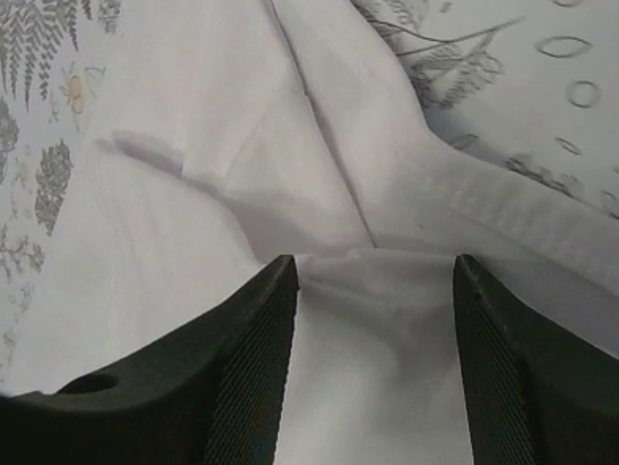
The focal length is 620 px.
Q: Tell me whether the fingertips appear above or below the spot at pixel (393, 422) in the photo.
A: above
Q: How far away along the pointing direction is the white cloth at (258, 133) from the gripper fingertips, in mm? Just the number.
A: 53
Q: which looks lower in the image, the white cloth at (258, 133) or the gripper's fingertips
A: the gripper's fingertips
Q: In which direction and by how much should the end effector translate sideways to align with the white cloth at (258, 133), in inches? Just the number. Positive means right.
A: -1.4
